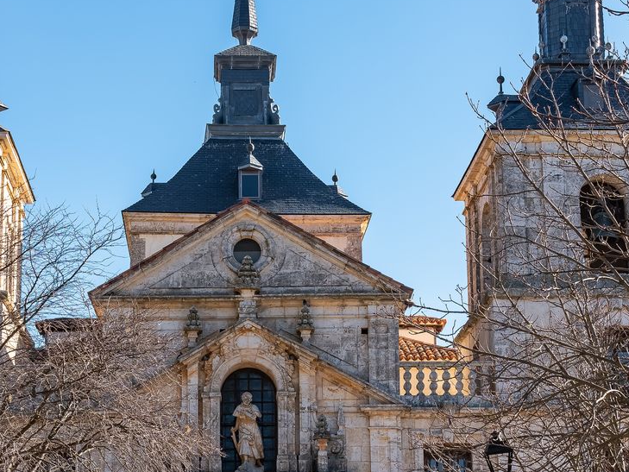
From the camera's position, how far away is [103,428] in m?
18.3

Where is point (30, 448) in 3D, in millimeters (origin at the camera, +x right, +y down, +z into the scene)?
(-3646, 2725, 17704)

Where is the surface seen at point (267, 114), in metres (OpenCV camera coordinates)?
(-1.27, -3.23, 37.19)

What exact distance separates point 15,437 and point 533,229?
1204 centimetres

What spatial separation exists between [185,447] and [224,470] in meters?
6.22

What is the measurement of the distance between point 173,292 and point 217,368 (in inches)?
72.2

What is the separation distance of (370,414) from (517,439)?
12.4m

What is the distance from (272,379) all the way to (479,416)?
218 inches

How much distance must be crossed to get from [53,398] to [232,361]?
922cm

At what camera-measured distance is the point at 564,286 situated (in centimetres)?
1829

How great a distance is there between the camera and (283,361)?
27.4 metres

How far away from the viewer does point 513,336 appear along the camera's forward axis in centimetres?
2672

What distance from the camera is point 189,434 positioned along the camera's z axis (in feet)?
76.2

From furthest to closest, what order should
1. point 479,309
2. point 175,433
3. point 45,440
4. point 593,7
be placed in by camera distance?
1. point 593,7
2. point 479,309
3. point 175,433
4. point 45,440

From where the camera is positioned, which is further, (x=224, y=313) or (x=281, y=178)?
(x=281, y=178)

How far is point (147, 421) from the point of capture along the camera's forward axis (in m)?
20.1

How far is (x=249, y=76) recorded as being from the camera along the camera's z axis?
125 feet

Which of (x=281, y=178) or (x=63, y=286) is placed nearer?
(x=63, y=286)

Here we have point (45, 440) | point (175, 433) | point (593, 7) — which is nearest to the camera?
point (45, 440)

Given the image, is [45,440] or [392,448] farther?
[392,448]

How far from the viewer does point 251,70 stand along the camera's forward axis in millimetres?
38065

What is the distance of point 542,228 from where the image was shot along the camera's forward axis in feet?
49.7

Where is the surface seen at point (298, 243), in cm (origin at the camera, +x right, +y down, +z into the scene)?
(-32, 16, 2830)
